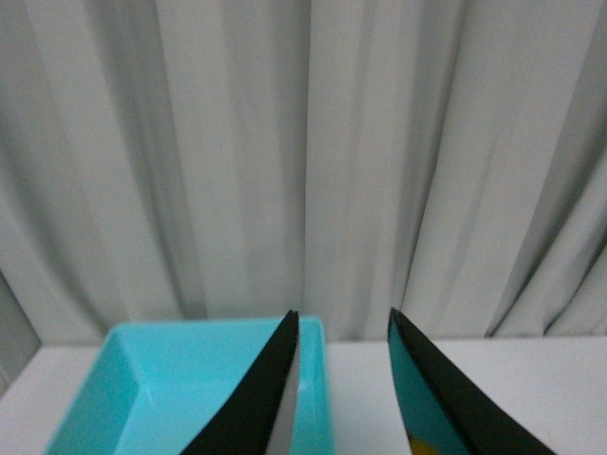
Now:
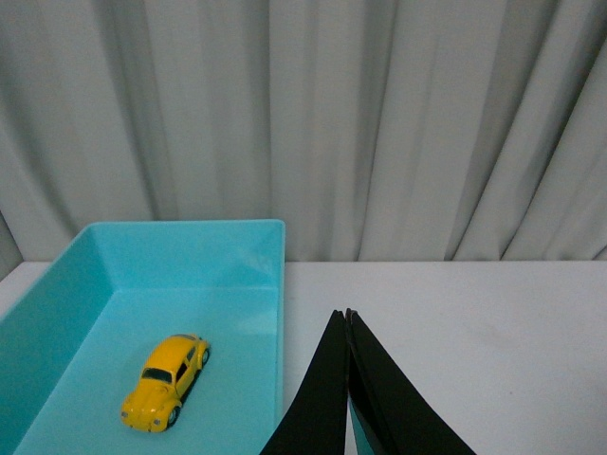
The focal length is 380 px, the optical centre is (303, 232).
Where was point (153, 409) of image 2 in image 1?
out of view
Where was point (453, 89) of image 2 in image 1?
[507, 183]
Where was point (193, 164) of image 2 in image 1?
[223, 259]
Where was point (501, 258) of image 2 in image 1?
[544, 333]
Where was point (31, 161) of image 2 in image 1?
[51, 258]
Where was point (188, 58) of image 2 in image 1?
[219, 160]
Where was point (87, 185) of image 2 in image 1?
[110, 278]
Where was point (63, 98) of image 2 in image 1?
[84, 199]
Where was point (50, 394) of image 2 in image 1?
out of view
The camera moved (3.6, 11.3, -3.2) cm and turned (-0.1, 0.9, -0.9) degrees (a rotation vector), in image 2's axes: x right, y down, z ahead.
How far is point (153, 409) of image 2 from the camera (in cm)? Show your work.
In image 1: out of view, so can't triangulate
Depth by eye ≈ 32.6 cm
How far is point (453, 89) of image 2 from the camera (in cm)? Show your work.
In image 1: (507, 183)
Lens distortion: small
Without the rotation = (507, 183) rotated by (0.1, -0.9, 0.9) degrees = (500, 186)
Disparity in y = 186 - 89 = 97 px
Pixels from centre = 186 - 232 = -46 px
Depth = (focal length · move down - pixels from centre · move ahead) / disparity = (380 · 11.3 - (-46) · (-3.2)) / 97 = (4294 - 147.2) / 97 = 4146.8 / 97 = 42.8 cm
